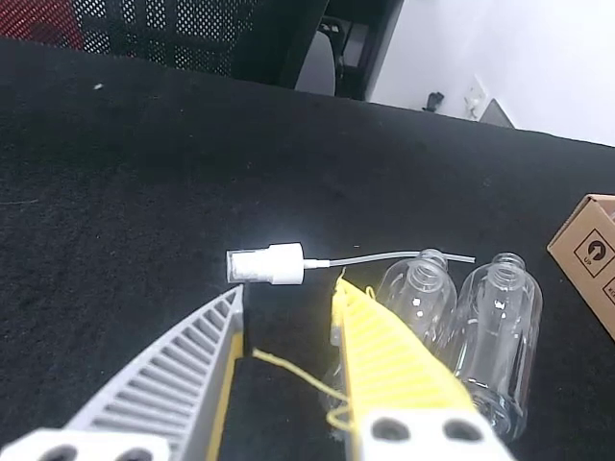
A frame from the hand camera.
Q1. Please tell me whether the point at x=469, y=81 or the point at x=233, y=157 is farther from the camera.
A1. the point at x=469, y=81

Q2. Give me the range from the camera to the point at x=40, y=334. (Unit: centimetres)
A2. 20.6 cm

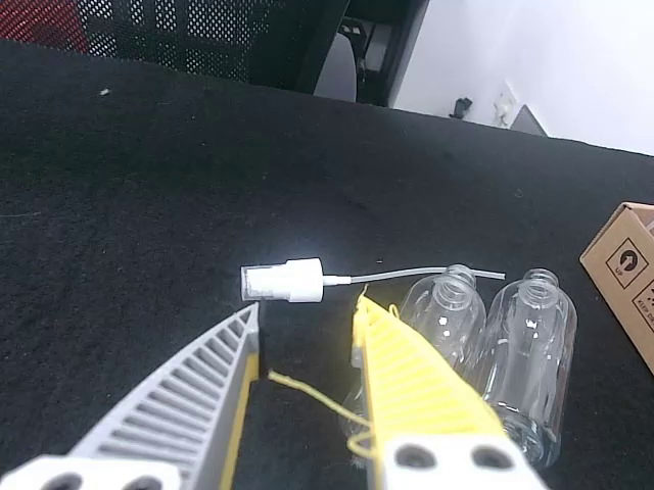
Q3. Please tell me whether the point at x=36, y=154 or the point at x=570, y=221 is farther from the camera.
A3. the point at x=570, y=221

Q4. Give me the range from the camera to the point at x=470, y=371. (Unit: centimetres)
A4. 21.2 cm

